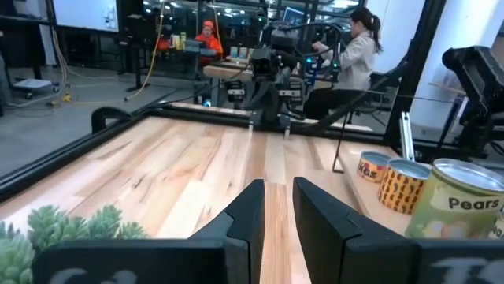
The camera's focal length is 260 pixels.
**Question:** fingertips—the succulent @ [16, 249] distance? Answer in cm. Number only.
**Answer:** 13.6

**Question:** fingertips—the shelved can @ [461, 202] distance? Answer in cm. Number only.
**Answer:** 24.6

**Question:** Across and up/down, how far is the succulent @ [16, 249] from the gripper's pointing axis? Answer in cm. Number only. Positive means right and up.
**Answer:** [-13.0, -3.8]

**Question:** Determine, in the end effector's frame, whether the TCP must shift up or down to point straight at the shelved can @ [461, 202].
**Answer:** down

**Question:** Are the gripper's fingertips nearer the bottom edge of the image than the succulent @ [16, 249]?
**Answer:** no

